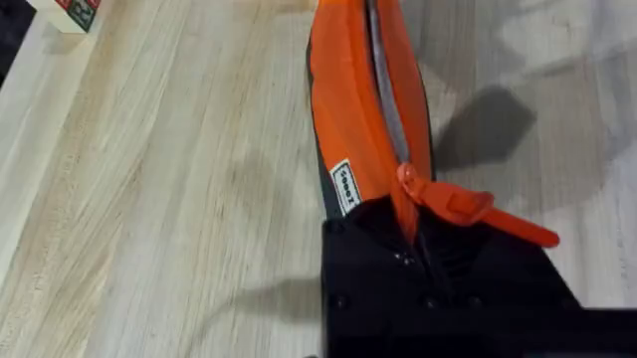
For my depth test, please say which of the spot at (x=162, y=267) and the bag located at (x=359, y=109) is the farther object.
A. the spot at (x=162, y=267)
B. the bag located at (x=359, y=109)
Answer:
A
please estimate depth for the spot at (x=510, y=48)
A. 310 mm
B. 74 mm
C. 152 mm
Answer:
A
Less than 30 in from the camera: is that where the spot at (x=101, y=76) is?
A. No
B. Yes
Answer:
B
